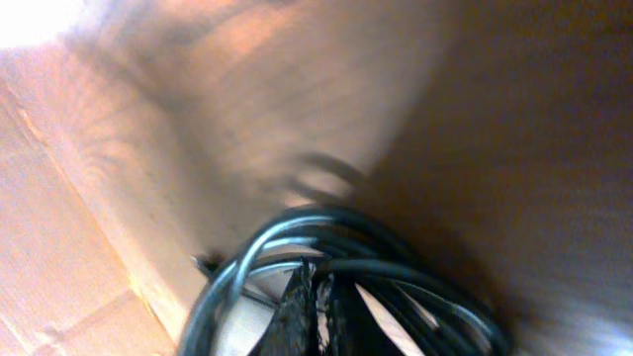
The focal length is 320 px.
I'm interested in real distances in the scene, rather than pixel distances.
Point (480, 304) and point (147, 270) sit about fifty-one centimetres from each other.
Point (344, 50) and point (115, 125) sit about twenty-one centimetres from each other.
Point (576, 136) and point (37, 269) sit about ninety centimetres from each other.
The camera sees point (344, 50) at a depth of seven centimetres.
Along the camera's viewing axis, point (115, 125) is twenty-two centimetres out.
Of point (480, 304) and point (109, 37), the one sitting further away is point (109, 37).
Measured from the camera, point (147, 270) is forty-eight centimetres away.
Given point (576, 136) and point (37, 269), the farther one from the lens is point (37, 269).
